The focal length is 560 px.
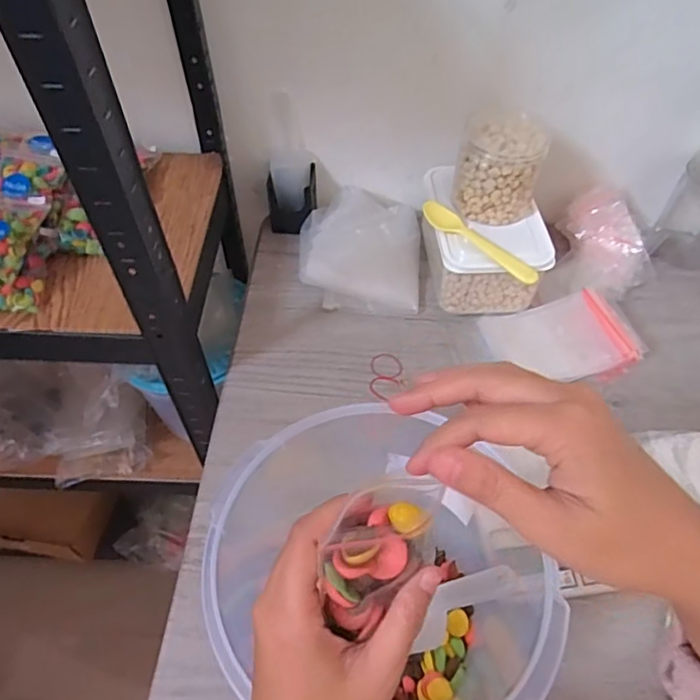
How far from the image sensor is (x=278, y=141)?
72.6 centimetres

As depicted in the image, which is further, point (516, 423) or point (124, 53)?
point (124, 53)

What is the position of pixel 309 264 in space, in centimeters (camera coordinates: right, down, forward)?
(-5.0, -10.5, 68.6)

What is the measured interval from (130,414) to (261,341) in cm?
31.2

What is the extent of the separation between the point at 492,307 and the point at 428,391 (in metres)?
0.46

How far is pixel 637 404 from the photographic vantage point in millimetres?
623

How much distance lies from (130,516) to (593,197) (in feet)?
3.57

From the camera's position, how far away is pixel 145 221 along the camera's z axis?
45.8 centimetres

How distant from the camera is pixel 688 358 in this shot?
0.67m

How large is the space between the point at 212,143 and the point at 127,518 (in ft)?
2.79

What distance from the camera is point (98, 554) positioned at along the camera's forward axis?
1162mm

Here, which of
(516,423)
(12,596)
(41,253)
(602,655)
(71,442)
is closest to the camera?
(516,423)

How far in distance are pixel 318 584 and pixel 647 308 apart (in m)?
0.63

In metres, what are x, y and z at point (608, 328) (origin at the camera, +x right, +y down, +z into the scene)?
(0.299, -0.024, 0.645)

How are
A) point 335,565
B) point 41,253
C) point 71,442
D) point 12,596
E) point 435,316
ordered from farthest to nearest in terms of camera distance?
point 12,596, point 71,442, point 435,316, point 41,253, point 335,565

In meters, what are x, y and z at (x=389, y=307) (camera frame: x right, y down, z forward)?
(0.049, -0.053, 0.694)

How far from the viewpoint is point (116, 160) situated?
395 millimetres

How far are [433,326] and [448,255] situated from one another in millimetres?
92

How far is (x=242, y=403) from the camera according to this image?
61.9 cm

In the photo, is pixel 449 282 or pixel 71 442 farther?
pixel 71 442

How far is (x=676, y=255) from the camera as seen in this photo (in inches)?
30.35

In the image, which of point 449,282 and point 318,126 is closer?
point 449,282

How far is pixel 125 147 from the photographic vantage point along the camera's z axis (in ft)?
1.34
